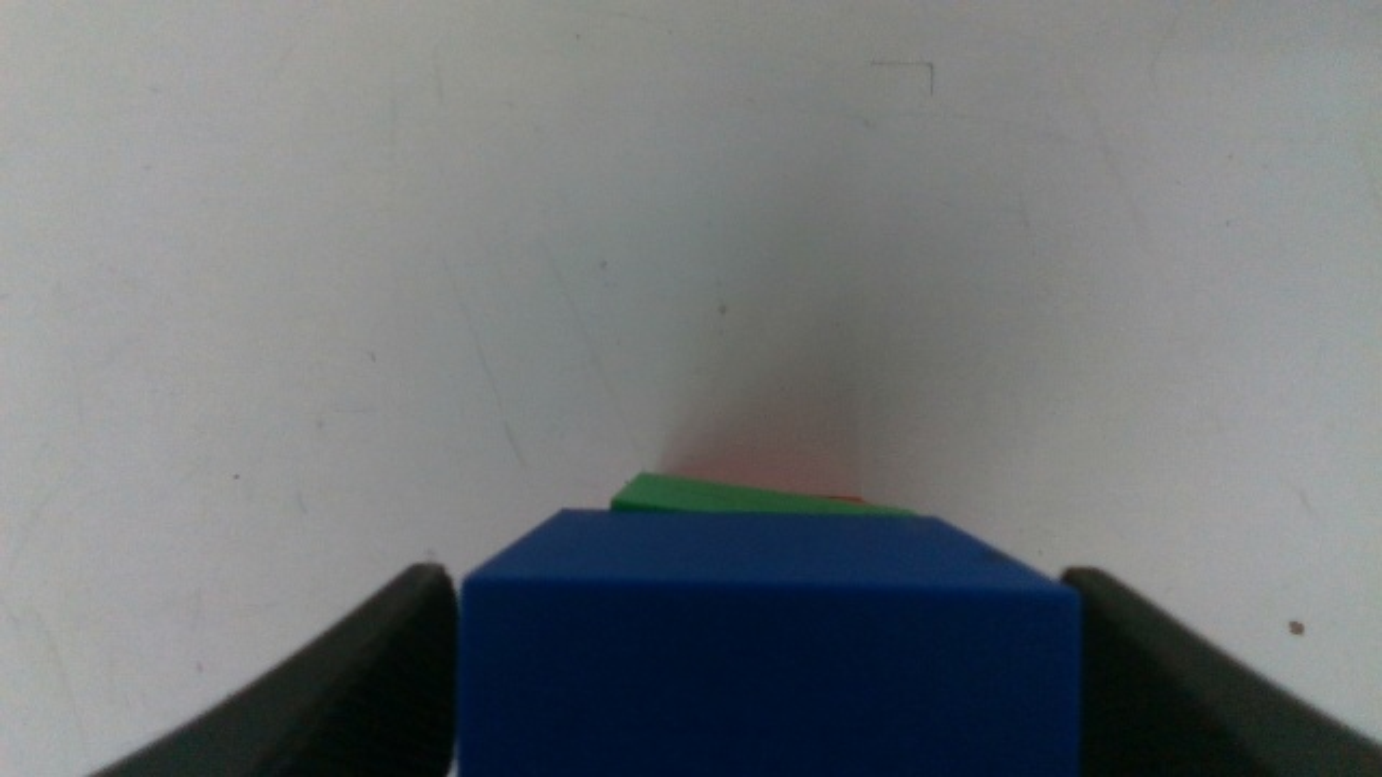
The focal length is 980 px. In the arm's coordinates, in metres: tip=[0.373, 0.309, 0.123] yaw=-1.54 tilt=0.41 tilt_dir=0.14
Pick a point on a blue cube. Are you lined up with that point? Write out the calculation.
Blue cube: at (767, 648)
Spot straight below the gripper: (745, 646)
Offset right in the picture ≈ 0.002 m
Offset up in the picture ≈ 0.003 m
Picture right, in the arm's axes = (cos(yaw), sin(yaw)) = (cos(-1.54), sin(-1.54)) = (0.031, -1.000)
Picture up, in the arm's axes = (-sin(yaw), cos(yaw)) = (1.000, 0.031)
Move = offset right · picture right + offset up · picture up = 0.002 · (0.031, -1.000) + 0.003 · (1.000, 0.031) = (0.003, -0.002) m
New position = tip + move = (0.373, 0.309) + (0.003, -0.002) = (0.376, 0.307) m
Distance to move = √(0.003² + (-0.002)²) = 0.004 m
Lined up (within 0.02 m)? 0.004 < 0.02, so yes
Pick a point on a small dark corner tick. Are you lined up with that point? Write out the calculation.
Small dark corner tick: at (931, 65)
Spot straight below the gripper: (745, 646)
Offset right in the picture ≈ 0.046 m
Offset up in the picture ≈ 0.117 m
Picture right, in the arm's axes = (cos(yaw), sin(yaw)) = (cos(-1.54), sin(-1.54)) = (0.031, -1.000)
Picture up, in the arm's axes = (-sin(yaw), cos(yaw)) = (1.000, 0.031)
Move = offset right · picture right + offset up · picture up = 0.046 · (0.031, -1.000) + 0.117 · (1.000, 0.031) = (0.118, -0.042) m
New position = tip + move = (0.373, 0.309) + (0.118, -0.042) = (0.491, 0.267) m
Distance to move = √(0.118² + (-0.042)²) = 0.125 m
Lined up (within 0.02 m)? 0.125 ≥ 0.02, so no
